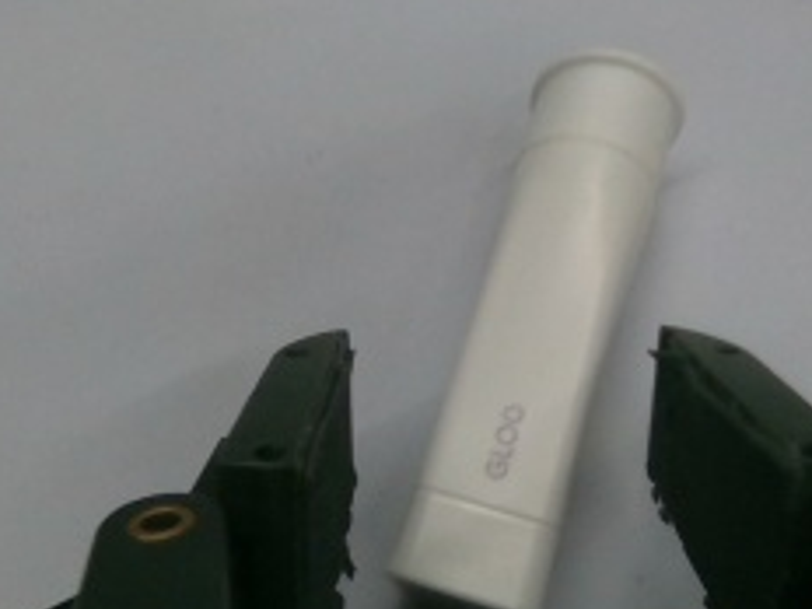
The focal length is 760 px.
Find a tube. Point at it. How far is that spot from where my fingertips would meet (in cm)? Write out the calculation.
Where the fingertips would meet: at (488, 397), depth: about 11.4 cm
Tube: at (547, 330), depth: about 10.9 cm
Forward = object depth - fingertip depth = 10.9 - 11.4 = -0.5 cm
Right of the fingertips: about 0.8 cm
Down from the fingertips: about -1.0 cm
Straight-line distance = sqrt(forward^2 + right^2 + down^2) = sqrt((-0.5)^2 + 0.8^2 + (-1.0)^2) = 1.4 cm
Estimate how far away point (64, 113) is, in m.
0.166
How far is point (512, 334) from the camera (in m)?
0.109
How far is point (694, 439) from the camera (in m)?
0.085
